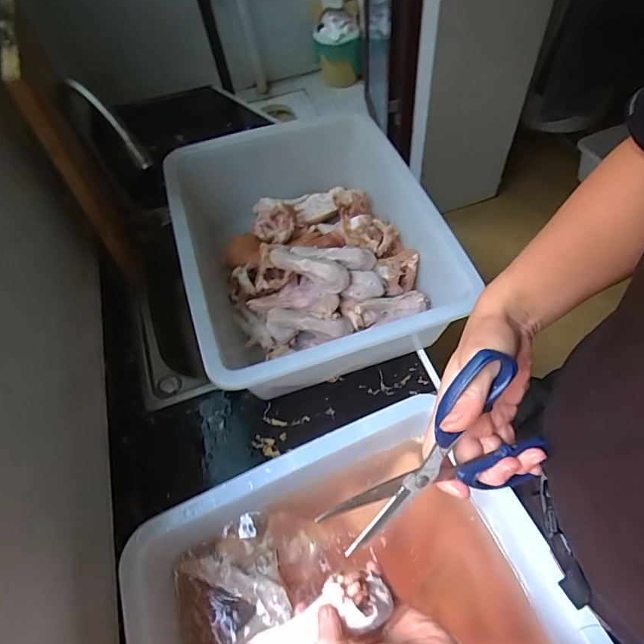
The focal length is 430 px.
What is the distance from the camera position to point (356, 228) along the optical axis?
0.73m

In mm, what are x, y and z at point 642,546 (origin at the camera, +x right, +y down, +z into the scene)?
(178, 125, 224)

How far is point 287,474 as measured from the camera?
1.521 feet

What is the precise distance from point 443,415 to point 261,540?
301mm

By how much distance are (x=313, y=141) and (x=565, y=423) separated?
0.67 m

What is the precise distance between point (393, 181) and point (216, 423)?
0.55 m

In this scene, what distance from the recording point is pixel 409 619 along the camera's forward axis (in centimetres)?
33.8

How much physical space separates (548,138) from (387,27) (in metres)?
0.73

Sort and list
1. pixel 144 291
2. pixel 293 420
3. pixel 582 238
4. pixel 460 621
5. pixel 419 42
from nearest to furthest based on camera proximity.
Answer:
pixel 582 238, pixel 460 621, pixel 293 420, pixel 144 291, pixel 419 42

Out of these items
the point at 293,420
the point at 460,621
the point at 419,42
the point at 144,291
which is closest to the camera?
the point at 460,621

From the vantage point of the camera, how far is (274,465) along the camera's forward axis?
46.7 centimetres

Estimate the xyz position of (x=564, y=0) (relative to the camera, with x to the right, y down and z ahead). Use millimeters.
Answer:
(561, -741, 981)

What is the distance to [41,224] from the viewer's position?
2.118 ft

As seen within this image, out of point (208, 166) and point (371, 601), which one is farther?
point (208, 166)

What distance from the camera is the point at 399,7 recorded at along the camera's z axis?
1.02 metres

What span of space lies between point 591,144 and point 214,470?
149.5 cm

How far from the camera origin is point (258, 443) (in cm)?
63.1

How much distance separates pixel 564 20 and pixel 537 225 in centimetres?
100.7

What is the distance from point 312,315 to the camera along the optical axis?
662mm

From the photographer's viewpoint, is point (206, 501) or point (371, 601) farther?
point (206, 501)

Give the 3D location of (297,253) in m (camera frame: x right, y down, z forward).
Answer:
(-0.036, -0.107, 0.684)

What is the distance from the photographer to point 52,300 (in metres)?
0.67

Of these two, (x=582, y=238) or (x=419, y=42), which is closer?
(x=582, y=238)
